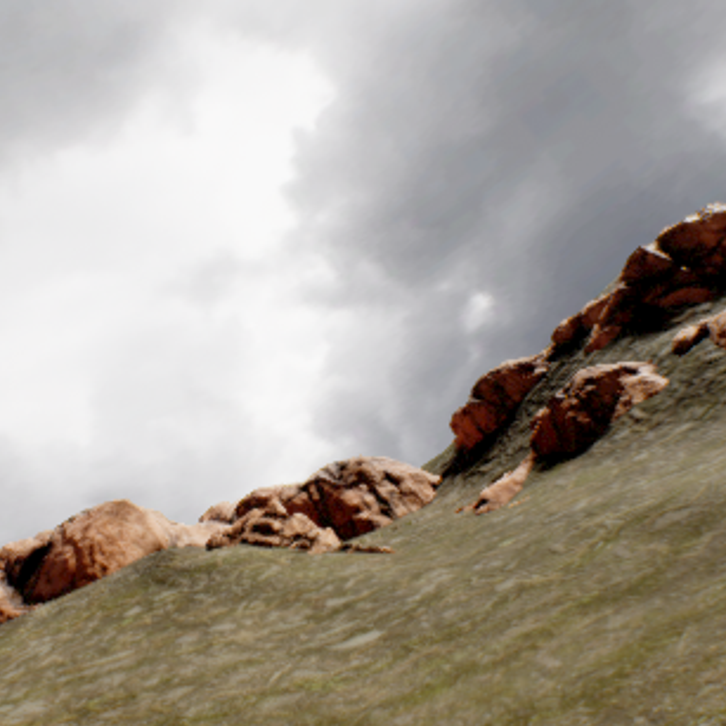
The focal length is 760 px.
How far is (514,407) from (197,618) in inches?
1068

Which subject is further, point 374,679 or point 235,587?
point 235,587

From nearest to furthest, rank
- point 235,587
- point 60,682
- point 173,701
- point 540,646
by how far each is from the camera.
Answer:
point 540,646 → point 173,701 → point 60,682 → point 235,587

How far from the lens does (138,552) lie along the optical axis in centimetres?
4524

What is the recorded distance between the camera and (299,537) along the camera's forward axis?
1486 inches

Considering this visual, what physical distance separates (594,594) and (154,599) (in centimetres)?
1998

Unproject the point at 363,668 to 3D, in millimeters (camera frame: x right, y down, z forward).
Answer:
(-126, 7269, 18094)

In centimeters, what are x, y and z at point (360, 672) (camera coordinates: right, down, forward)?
(-18, 722, 1769)

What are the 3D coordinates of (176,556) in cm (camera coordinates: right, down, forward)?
(-969, 997, 3750)

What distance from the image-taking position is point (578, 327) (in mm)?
47502

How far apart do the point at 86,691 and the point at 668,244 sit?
36.8 metres

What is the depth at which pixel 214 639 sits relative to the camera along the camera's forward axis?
78.3 ft

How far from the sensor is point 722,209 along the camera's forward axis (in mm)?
42404

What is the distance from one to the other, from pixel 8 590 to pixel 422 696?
1551 inches

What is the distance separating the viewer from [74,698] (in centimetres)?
2072

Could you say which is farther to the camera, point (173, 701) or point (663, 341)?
point (663, 341)

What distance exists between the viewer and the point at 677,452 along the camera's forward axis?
26.1 metres

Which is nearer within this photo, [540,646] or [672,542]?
[540,646]

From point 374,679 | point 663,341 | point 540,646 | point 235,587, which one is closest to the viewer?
point 540,646

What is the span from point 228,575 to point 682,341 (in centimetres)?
2154

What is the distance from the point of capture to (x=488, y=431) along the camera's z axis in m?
49.4

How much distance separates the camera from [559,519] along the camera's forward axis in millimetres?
24725

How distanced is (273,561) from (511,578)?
14081mm
